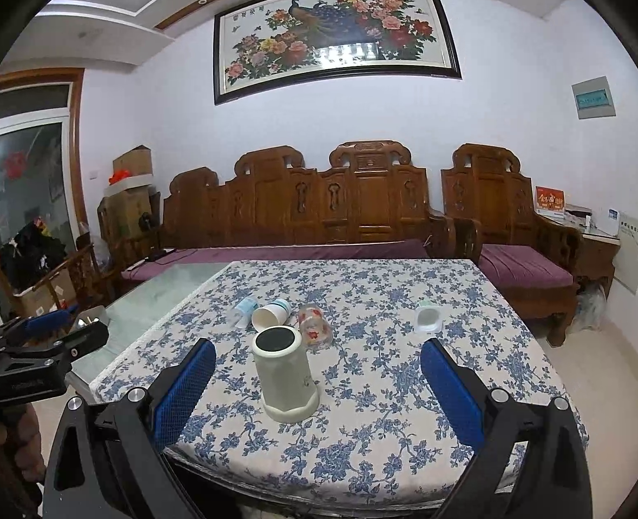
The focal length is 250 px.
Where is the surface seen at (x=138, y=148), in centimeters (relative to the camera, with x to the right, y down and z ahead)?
(-167.7, -105.7, 175.2)

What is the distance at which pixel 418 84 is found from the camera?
1.292 metres

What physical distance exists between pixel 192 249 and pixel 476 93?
94.31 inches

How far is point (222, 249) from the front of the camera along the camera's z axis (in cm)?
174.1

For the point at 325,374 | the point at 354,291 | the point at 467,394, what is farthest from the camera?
the point at 354,291

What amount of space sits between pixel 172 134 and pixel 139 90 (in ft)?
2.906

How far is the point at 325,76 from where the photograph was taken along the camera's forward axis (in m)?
1.402

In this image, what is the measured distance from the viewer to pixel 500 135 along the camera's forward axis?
1241 mm

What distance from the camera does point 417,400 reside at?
0.337m

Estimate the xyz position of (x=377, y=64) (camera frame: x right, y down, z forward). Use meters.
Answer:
(0.388, -1.314, 1.295)

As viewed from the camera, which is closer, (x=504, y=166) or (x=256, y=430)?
(x=256, y=430)

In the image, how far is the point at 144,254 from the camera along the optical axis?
5.746 feet

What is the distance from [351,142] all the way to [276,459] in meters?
1.650

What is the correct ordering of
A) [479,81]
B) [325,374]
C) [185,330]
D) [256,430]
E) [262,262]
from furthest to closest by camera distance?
[479,81]
[262,262]
[185,330]
[325,374]
[256,430]

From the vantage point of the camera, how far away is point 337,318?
23.41 inches

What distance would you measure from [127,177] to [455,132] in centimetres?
261.7

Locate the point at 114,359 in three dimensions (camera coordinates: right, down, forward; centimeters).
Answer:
(-51.6, 24.4, 44.5)

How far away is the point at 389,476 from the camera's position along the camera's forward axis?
0.220 metres

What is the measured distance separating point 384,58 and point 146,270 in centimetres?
213.9

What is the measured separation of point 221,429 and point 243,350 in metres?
0.206

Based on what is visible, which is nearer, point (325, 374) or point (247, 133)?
point (325, 374)

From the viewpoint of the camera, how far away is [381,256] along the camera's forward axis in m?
1.298

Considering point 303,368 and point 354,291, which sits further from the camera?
point 354,291
